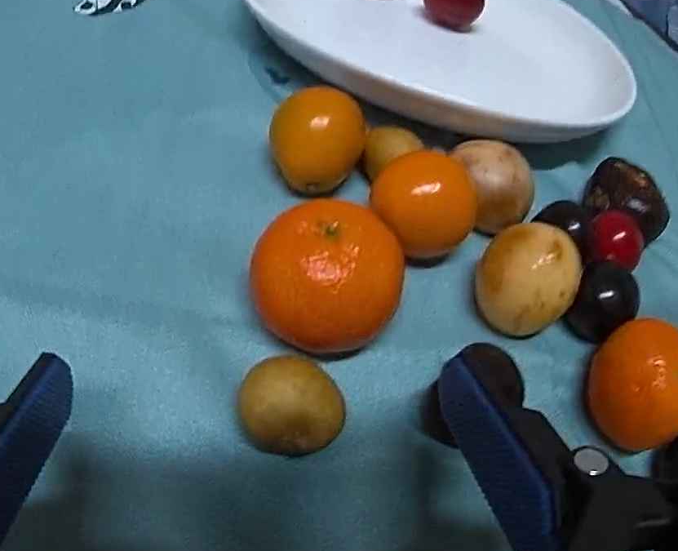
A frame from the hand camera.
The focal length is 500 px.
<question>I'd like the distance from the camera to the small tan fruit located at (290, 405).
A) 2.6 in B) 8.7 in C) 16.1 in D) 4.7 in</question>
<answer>D) 4.7 in</answer>
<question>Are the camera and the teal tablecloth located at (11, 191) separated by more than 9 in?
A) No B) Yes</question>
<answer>A) No</answer>
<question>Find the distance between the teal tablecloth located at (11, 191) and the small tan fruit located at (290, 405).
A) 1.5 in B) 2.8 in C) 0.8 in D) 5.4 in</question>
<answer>D) 5.4 in</answer>
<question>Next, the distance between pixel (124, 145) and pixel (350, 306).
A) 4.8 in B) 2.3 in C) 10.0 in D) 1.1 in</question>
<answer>A) 4.8 in</answer>
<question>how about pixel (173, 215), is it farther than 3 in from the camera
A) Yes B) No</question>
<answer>A) Yes</answer>
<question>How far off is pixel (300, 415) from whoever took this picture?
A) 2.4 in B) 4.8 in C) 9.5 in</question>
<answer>B) 4.8 in</answer>
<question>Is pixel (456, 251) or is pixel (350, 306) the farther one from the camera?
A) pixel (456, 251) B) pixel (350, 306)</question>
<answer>A) pixel (456, 251)</answer>
